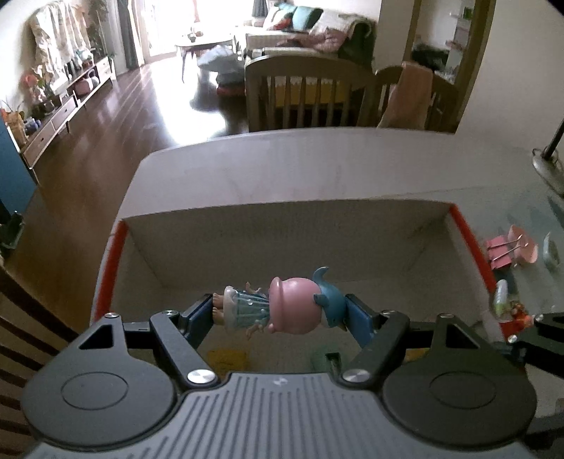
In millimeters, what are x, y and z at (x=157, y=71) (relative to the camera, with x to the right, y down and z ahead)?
(-1790, -2391, 3015)

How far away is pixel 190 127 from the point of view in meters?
1.937

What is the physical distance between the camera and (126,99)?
239.7 cm

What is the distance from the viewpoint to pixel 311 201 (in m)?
0.188

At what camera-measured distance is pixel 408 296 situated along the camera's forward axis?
0.258 m

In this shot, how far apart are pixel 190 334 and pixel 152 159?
38.4cm

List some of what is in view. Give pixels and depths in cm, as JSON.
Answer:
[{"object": "yellow block", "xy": [227, 358], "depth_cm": 19.3}, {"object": "pink binder clip", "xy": [501, 251], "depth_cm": 28.2}, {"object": "open cardboard box", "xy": [289, 230], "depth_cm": 20.7}, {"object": "small doll", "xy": [282, 307], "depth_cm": 13.1}]

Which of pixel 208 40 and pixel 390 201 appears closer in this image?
pixel 390 201

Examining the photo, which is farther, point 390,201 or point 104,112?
point 104,112

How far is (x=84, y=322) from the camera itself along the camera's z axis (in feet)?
3.115

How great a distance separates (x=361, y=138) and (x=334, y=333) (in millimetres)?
362

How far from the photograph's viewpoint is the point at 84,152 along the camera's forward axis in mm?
1743

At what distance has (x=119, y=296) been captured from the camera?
0.513ft

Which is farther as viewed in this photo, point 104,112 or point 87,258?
point 104,112

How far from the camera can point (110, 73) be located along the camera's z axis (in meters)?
2.749

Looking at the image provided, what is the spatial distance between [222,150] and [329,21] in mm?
2103

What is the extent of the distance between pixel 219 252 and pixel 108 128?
8.457 feet

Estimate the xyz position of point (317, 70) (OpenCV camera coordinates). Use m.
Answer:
(0.125, -0.550, 0.759)
